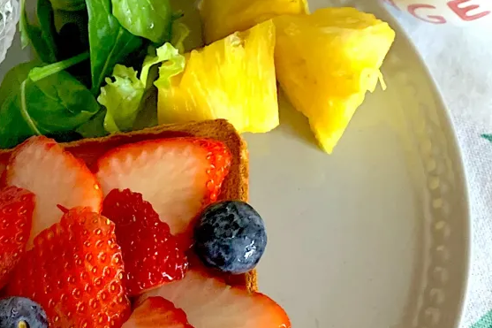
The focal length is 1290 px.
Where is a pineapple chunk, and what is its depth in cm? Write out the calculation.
Location: (330, 65)
Edges: (318, 141), (343, 9)
Span in the image = √((343 − 318)² + (141 − 9)²) = 134 px
Actual span ≈ 3.5 cm
Depth = focal length × actual span ÷ span in the image = 1290 × 3.5 ÷ 134 = 33.7 cm
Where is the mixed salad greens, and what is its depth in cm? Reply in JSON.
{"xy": [113, 8], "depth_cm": 33.2}
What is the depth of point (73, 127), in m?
0.350
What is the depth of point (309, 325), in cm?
32.6
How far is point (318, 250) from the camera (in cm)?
33.4
